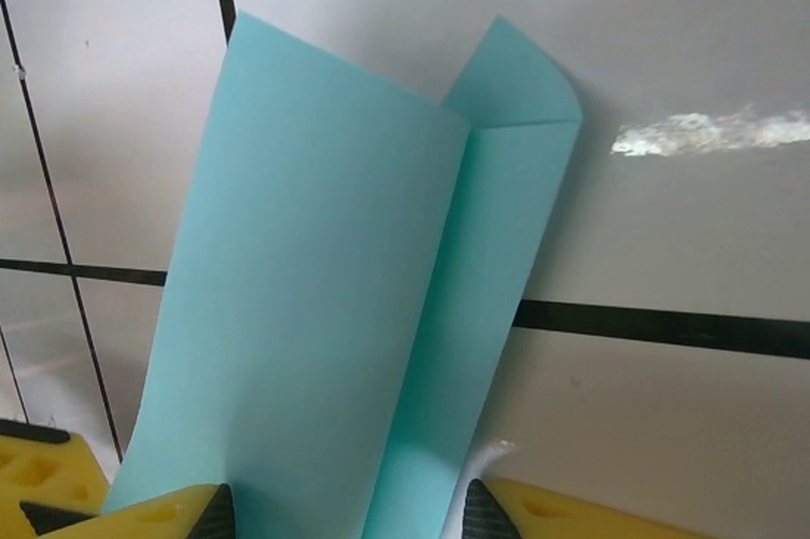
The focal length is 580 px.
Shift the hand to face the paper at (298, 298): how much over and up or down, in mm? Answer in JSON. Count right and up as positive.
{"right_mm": -9, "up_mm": 28}
